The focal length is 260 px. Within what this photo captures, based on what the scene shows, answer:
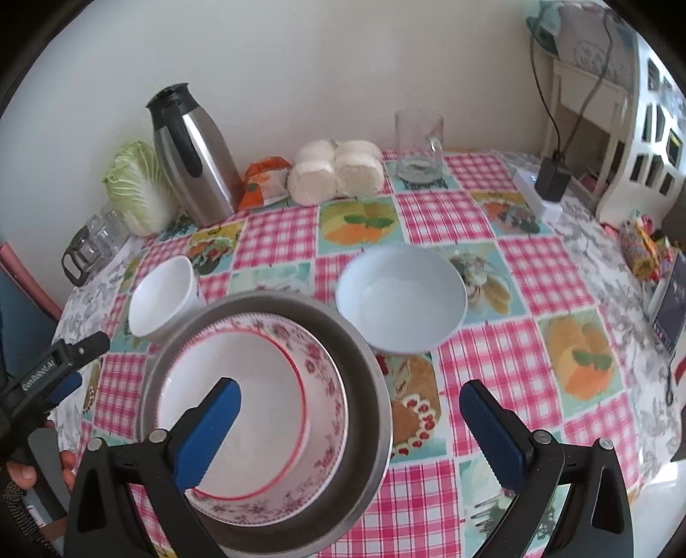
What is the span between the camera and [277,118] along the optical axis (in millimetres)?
443

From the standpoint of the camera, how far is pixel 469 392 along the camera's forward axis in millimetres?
96

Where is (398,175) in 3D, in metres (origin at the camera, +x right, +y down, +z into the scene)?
(0.092, -0.227, 0.427)

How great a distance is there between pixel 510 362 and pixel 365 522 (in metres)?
0.20

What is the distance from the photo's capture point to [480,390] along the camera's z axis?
91 mm

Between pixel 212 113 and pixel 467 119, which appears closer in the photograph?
pixel 212 113

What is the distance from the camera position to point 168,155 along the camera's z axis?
0.31 meters

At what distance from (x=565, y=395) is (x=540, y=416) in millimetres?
40

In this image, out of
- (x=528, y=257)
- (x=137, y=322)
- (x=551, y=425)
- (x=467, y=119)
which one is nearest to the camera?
(x=551, y=425)

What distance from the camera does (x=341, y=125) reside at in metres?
0.47

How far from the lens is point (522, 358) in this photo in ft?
0.73

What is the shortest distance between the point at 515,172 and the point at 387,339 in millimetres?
450

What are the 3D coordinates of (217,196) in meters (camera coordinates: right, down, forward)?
(-0.230, -0.186, 0.398)

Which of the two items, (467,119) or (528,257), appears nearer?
(528,257)

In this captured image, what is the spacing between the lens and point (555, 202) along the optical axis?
305 millimetres

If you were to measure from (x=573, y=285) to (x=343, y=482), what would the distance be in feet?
1.16

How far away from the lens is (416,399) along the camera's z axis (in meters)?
0.22

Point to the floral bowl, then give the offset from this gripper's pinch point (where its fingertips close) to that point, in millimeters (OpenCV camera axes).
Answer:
[257, 412], offset (-77, 56, 68)
